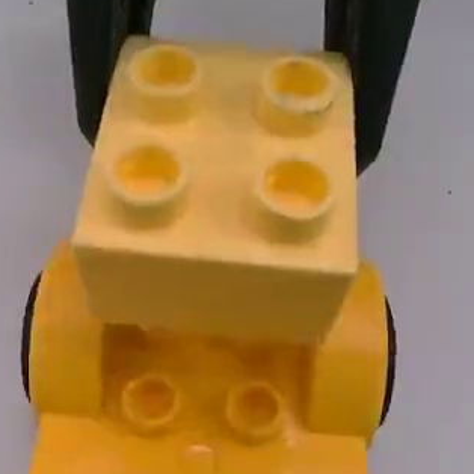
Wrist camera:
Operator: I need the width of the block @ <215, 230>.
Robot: Around 0.032 meters.
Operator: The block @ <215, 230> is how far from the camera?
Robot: Around 0.067 meters.
